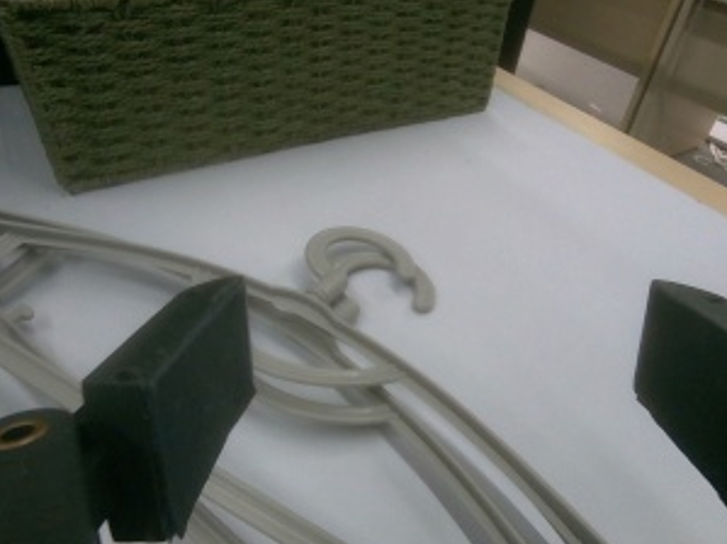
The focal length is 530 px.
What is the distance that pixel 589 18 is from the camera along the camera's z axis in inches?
68.99

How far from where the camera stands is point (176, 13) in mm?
326

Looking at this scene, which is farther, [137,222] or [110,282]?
[137,222]

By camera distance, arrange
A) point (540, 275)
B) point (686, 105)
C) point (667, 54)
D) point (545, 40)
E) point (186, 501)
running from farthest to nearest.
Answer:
point (545, 40), point (686, 105), point (667, 54), point (540, 275), point (186, 501)

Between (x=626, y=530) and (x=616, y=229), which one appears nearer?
(x=626, y=530)

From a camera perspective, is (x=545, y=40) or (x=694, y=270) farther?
(x=545, y=40)

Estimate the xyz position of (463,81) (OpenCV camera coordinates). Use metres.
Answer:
(0.092, -0.176, 0.482)

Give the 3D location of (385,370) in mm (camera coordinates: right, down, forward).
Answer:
(10, 45, 241)

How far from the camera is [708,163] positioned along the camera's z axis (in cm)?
200.1

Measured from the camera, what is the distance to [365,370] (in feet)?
0.788

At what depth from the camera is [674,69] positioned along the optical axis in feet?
5.201

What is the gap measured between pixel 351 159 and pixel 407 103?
3.39 inches

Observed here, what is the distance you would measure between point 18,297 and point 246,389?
0.250 metres

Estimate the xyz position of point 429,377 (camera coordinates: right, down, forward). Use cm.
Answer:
(3.3, 5.3, 26.3)

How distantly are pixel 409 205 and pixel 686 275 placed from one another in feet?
0.636

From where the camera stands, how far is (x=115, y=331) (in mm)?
273

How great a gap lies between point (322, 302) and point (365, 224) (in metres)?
0.102

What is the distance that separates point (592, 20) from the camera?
174.9 centimetres

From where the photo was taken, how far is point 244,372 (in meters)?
0.095

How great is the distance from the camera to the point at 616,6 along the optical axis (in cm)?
165.5

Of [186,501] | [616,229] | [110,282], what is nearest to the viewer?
[186,501]

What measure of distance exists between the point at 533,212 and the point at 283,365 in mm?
233

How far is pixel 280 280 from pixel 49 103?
17.4 centimetres
